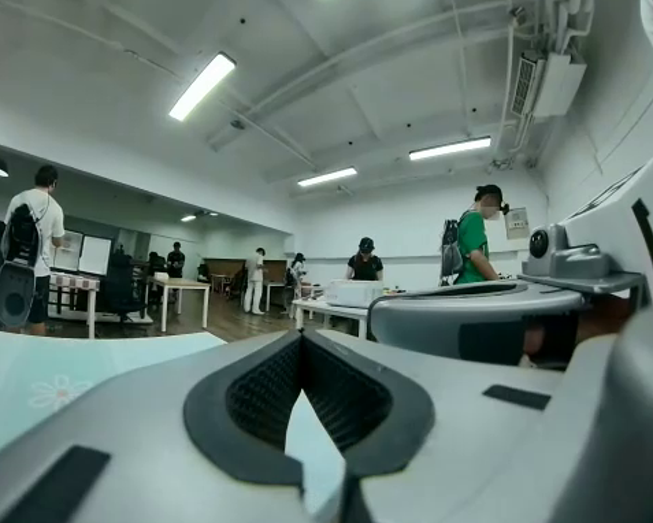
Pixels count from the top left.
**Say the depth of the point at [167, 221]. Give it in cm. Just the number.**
467.4

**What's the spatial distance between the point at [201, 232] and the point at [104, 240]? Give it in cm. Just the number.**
439.8

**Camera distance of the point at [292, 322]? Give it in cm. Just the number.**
423.8

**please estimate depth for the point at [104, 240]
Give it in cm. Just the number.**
142.9

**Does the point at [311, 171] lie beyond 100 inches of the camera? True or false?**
True.

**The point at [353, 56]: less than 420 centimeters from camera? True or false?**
True.

